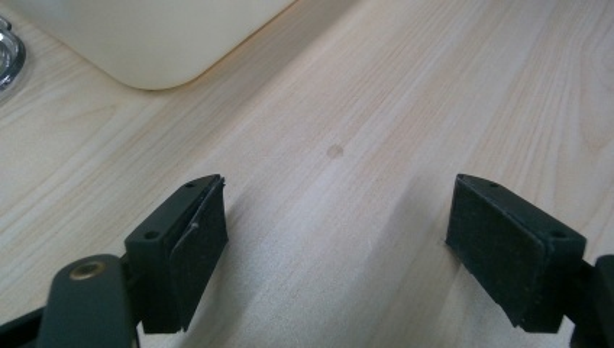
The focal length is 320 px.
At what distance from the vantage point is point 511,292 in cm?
6.4

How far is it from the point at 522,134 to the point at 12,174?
0.20m

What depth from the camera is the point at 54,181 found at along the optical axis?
0.11 metres

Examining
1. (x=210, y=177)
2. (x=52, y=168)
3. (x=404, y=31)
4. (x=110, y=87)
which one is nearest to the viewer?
(x=210, y=177)

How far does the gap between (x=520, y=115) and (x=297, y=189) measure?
0.327ft

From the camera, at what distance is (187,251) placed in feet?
0.22

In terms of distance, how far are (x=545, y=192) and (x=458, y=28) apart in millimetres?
93

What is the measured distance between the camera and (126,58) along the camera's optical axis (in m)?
0.12

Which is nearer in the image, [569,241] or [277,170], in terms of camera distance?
[569,241]

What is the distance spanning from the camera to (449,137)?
0.12 meters

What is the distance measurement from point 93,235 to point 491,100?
0.16 metres

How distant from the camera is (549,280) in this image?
57 mm

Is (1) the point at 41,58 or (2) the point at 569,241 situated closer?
(2) the point at 569,241

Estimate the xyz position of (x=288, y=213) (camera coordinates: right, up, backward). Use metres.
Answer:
(-0.006, -0.014, -0.108)

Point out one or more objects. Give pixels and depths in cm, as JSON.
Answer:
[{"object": "bin", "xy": [155, 38], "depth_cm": 11.1}]

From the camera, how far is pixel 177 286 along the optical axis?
61 millimetres

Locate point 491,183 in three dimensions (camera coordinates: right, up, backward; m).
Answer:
(0.047, -0.002, -0.080)

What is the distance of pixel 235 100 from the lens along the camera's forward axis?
0.13 metres
